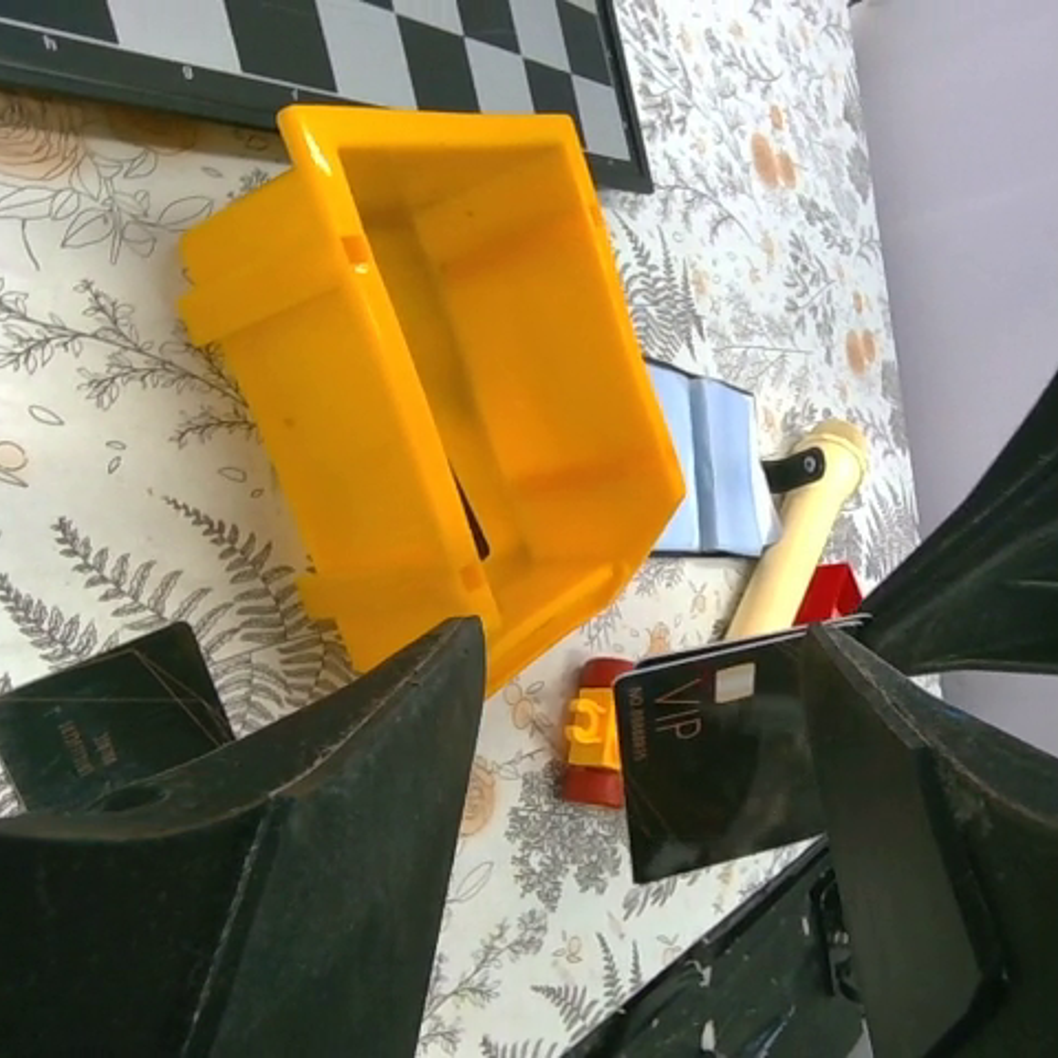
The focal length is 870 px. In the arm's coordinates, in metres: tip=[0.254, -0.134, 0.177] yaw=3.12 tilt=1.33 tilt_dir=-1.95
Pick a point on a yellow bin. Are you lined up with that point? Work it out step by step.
Yellow bin: pixel (411, 298)
Spot straight below the gripper: (160, 686)
Error right in the image ≈ 0.065 m
Error up in the image ≈ 0.149 m
Image right, in the arm's axes = (cos(yaw), sin(yaw)) = (cos(3.12), sin(3.12)) = (-1.000, 0.022)
Image up, in the arm's axes = (-sin(yaw), cos(yaw)) = (-0.022, -1.000)
Move = error right * image right + error up * image up = 0.065 * (-1.000, 0.022) + 0.149 * (-0.022, -1.000) = (-0.068, -0.148) m
Goal = tip + move = (0.254, -0.134) + (-0.068, -0.148) = (0.186, -0.282) m
Length of the move = sqrt((-0.068)^2 + (-0.148)^2) = 0.163 m
Lined up (within 0.02 m)? 0.163 >= 0.02, so no
